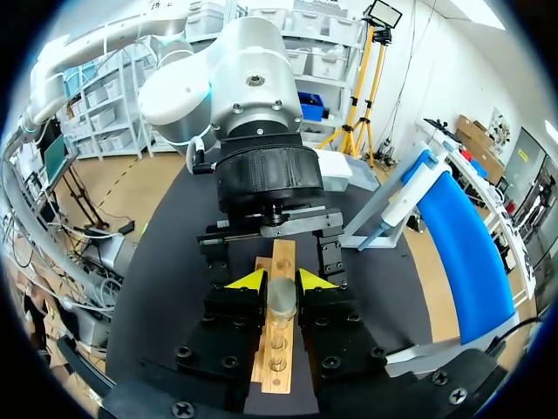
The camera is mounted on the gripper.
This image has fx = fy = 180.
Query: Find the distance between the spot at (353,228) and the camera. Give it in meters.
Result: 0.355 meters
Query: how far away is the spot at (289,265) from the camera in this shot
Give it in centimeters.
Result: 26.7 centimeters
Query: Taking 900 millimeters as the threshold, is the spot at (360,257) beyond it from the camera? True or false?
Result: false
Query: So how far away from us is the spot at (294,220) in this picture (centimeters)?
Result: 14.9 centimeters
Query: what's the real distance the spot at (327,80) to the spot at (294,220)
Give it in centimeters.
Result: 163.4 centimeters
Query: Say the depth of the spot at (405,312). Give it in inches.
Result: 10.8 inches
